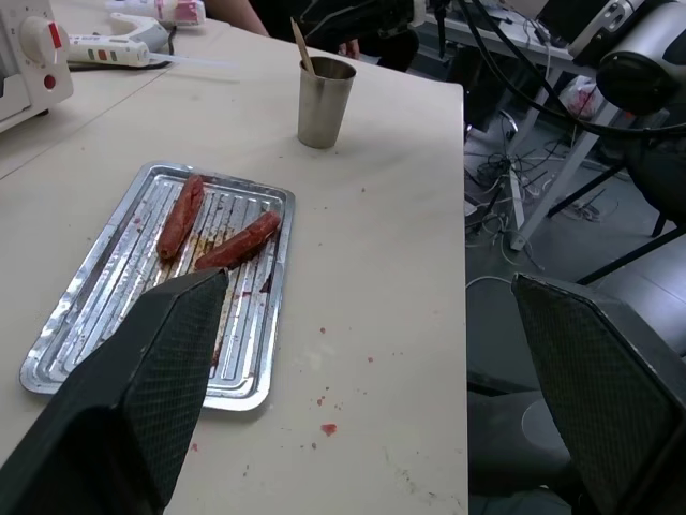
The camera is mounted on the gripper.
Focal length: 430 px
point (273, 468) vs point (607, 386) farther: Point (273, 468).
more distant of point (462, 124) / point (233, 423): Point (462, 124).
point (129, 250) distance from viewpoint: 320 mm.
